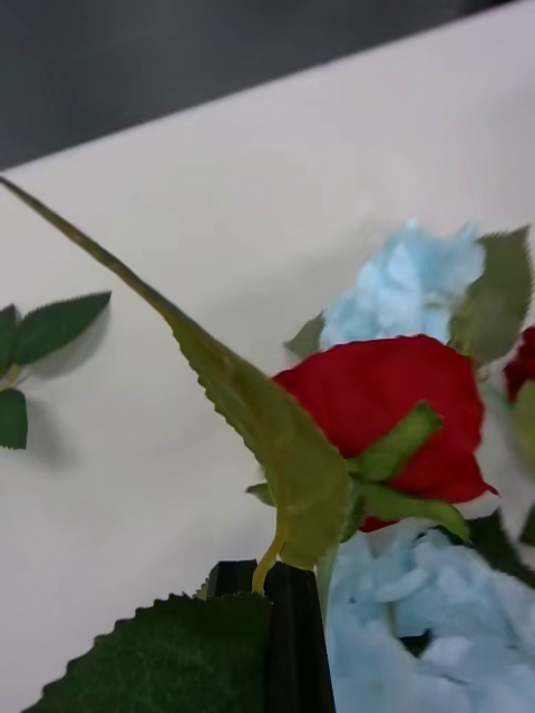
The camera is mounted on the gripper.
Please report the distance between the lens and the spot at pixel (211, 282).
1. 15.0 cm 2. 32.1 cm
2.
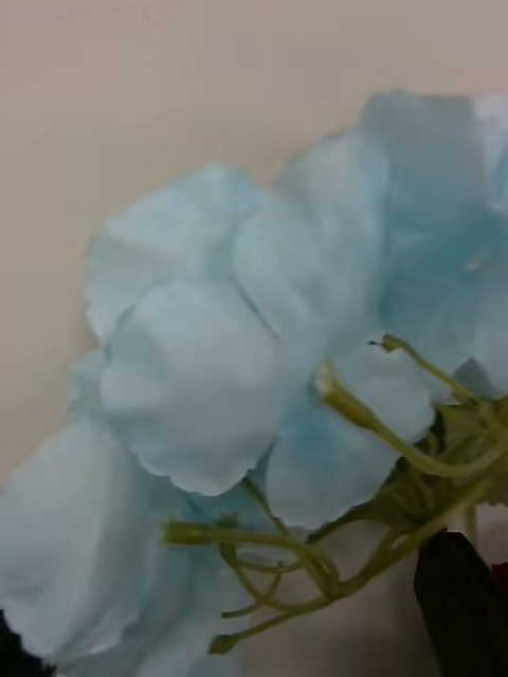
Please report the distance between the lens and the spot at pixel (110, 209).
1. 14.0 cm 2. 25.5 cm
1.
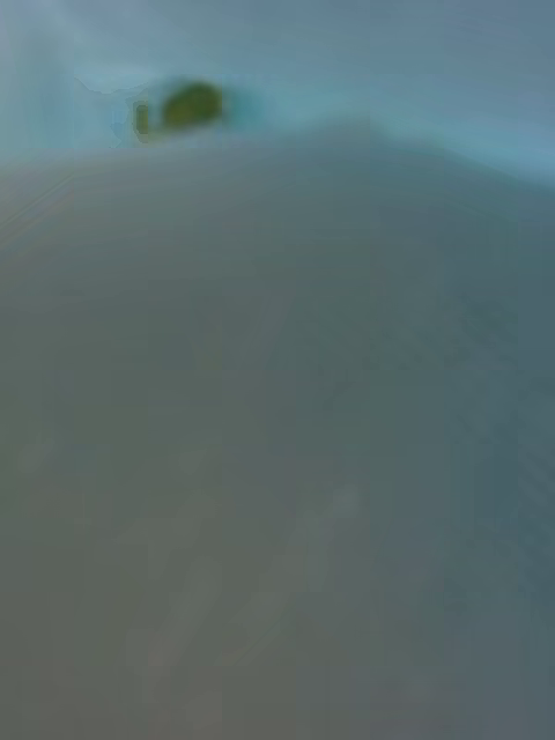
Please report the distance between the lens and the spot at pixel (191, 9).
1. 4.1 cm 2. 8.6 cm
2.
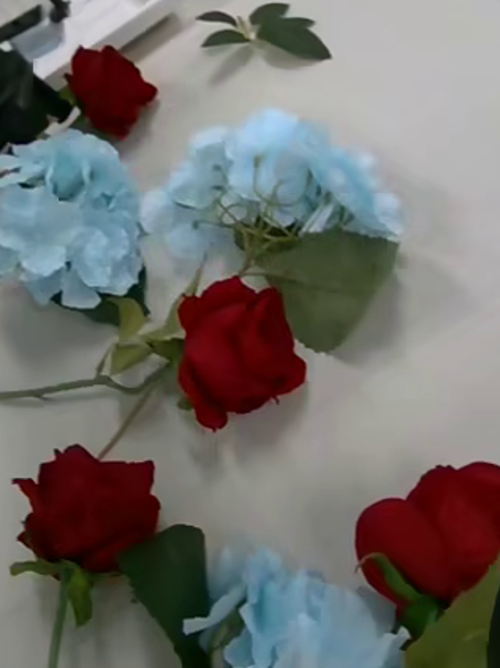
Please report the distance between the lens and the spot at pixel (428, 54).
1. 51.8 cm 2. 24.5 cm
1.
